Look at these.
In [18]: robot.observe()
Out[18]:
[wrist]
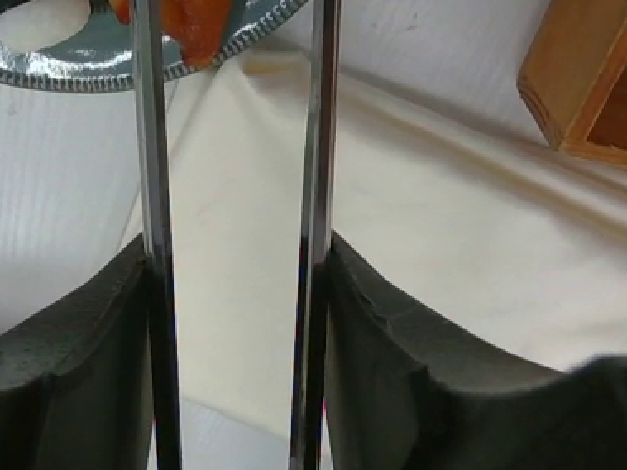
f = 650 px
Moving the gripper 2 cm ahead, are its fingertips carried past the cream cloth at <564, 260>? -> No.
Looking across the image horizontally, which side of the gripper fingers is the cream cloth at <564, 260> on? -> Right.
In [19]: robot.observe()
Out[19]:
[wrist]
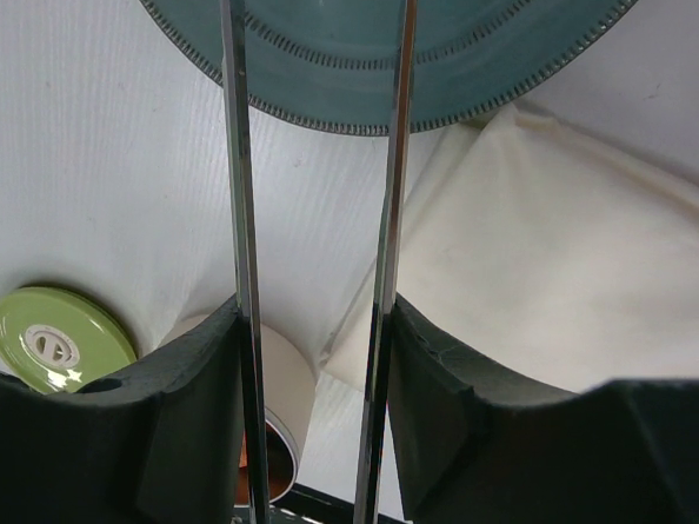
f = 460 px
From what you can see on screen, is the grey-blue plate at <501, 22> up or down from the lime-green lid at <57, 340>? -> Up.
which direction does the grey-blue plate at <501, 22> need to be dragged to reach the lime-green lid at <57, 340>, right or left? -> Left.
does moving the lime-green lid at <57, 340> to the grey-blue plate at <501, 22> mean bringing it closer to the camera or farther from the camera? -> Closer.
